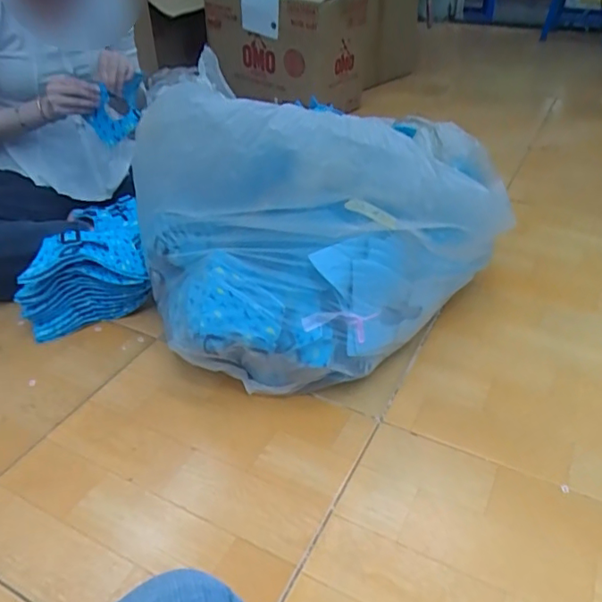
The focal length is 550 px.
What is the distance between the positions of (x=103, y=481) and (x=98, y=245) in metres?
0.448

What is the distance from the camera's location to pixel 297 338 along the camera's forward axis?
2.371ft

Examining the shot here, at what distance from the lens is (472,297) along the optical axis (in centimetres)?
97.8

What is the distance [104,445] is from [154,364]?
159 millimetres

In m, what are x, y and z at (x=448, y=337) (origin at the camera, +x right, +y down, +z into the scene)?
(0.243, 0.059, 0.897)

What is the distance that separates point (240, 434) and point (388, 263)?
0.998 feet

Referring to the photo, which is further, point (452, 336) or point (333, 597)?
point (452, 336)

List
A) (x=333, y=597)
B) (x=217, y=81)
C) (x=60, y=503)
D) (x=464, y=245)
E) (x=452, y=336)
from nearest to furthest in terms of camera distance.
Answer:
(x=333, y=597) < (x=60, y=503) < (x=464, y=245) < (x=452, y=336) < (x=217, y=81)

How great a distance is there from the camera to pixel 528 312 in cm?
94.5

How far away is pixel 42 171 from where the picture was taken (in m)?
1.176

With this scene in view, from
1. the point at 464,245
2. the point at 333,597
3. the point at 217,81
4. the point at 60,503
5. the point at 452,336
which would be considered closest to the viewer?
the point at 333,597

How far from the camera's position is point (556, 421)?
74.3 cm

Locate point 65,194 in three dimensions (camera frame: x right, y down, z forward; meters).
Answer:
(-0.525, -0.238, 1.217)

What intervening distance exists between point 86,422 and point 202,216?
0.332 metres

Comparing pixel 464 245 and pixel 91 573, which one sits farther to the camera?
pixel 464 245

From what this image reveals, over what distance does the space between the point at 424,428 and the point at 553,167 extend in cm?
104.6

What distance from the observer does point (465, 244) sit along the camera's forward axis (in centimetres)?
78.3

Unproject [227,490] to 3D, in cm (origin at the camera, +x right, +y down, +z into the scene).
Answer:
(-9.0, 23.3, 66.9)

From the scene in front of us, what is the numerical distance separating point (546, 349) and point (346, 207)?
426 mm

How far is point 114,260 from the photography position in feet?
3.022

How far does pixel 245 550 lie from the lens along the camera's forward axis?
0.612 meters

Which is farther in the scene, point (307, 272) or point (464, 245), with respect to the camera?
point (464, 245)

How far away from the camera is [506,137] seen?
166.4 cm
